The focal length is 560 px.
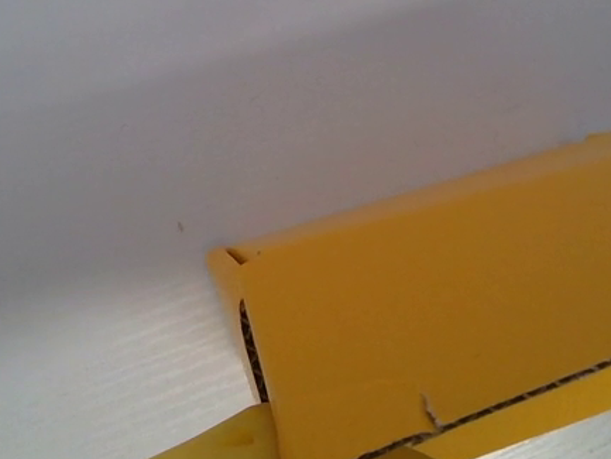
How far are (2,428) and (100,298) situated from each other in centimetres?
5.2

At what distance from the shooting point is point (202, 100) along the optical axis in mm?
188

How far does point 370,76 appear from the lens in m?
0.201

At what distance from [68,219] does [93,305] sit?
30mm

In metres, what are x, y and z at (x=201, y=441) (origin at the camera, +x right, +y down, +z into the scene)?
(-0.015, 0.030, 0.078)

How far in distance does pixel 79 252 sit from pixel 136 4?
0.086 metres

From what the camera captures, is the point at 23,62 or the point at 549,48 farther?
the point at 549,48

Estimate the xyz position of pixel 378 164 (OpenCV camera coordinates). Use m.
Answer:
(0.026, -0.023, 0.200)

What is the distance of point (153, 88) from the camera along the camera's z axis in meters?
0.185

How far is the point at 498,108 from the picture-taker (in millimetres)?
211

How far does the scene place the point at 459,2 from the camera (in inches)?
8.24

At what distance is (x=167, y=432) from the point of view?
18.2cm

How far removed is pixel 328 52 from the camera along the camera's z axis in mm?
198

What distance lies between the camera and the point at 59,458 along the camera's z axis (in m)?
0.174

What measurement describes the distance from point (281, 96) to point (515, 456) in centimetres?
15.6

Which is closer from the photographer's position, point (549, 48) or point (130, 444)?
point (130, 444)

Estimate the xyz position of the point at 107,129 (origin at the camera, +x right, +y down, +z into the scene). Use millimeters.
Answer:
(-66, -34, 182)

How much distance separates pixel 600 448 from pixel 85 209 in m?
0.207

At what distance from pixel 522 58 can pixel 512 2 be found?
22mm

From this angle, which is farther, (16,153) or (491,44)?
(491,44)

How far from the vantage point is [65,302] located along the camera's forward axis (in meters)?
0.177
